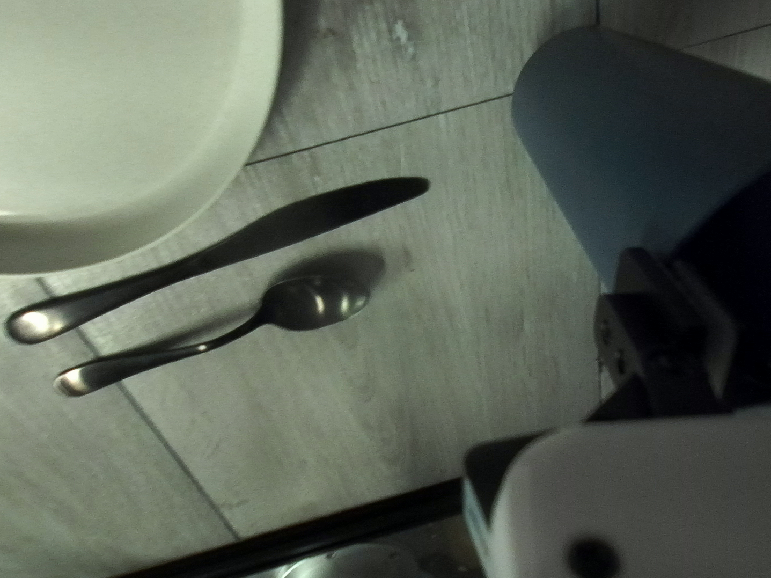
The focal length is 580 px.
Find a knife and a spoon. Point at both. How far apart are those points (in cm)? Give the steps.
Knife: at (335, 208), depth ~ 31.1 cm
Spoon: at (313, 300), depth ~ 33.1 cm
Offset in the image plane ~ 5.3 cm
Depth offset = 33.1 - 31.1 = 2.0 cm
Straight-line distance = sqrt(offset in the image plane**2 + depth offset**2) = sqrt(5.3**2 + 2.0**2) = 5.7 cm
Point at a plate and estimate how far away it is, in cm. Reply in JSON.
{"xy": [95, 101], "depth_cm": 25.4}
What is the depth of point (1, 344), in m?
0.320
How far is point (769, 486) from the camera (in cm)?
7.4
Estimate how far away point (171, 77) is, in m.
0.252
